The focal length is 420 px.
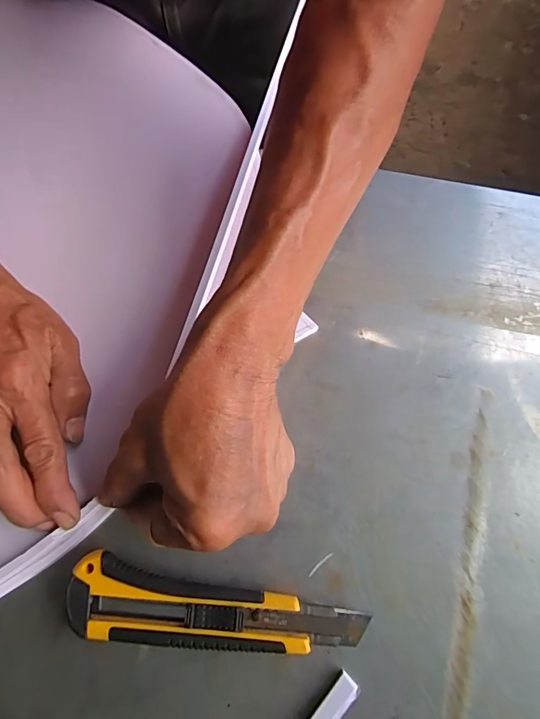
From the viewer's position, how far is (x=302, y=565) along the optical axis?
24.9 cm

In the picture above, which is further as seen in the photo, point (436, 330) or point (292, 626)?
point (436, 330)

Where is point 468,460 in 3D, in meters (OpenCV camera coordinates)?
(0.126, 0.064, 0.267)

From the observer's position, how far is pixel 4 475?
0.727 ft

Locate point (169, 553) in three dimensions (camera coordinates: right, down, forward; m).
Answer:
(-0.061, 0.119, 0.257)

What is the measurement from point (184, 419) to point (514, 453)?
0.212 metres

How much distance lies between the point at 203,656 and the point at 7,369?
195 mm

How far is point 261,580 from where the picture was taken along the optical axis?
0.245 meters

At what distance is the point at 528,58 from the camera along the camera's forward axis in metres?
1.430

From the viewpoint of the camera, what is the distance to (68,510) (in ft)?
0.794

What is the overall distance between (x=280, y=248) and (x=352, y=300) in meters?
0.121

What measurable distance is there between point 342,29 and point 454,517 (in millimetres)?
274

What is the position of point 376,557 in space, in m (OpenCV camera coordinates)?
(0.064, 0.118, 0.251)

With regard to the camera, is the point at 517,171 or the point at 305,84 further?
the point at 517,171

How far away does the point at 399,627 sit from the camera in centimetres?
23.7

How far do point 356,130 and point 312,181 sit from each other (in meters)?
0.037

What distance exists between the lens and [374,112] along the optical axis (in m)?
0.212

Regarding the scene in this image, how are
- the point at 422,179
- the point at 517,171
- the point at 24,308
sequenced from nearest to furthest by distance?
the point at 24,308 → the point at 422,179 → the point at 517,171

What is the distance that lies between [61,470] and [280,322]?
0.508ft

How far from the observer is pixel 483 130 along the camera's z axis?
53.32 inches

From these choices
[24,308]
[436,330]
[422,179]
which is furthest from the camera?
[422,179]

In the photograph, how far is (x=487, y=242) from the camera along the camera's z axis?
0.317 m

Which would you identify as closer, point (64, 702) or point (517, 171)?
point (64, 702)
